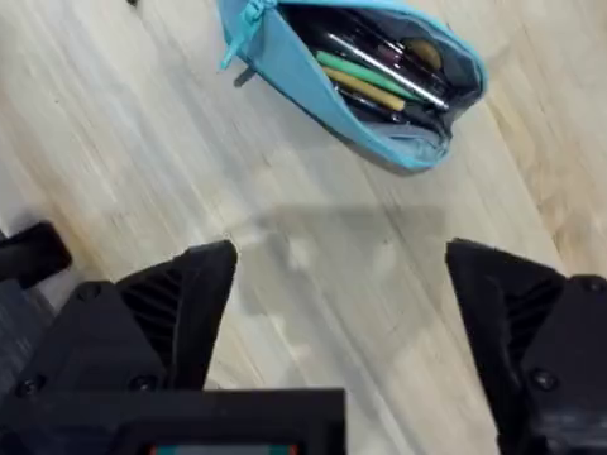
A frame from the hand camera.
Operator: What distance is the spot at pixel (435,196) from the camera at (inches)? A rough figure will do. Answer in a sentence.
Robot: The spot at pixel (435,196) sits about 17 inches away.
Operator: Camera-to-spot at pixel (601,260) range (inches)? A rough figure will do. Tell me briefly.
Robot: Maybe 18 inches.
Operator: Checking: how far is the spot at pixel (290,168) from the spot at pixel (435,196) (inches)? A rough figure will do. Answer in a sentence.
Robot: It comes to 6 inches.
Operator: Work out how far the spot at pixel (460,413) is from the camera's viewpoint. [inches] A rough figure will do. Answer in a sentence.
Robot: Its depth is about 18 inches.
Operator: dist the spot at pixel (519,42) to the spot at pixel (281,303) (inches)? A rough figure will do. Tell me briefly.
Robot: Approximately 13 inches.
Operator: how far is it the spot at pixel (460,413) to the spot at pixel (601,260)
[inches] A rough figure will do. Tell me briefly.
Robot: Best guess: 8 inches.
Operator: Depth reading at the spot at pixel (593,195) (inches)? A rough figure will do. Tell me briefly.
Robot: Estimated at 17 inches.
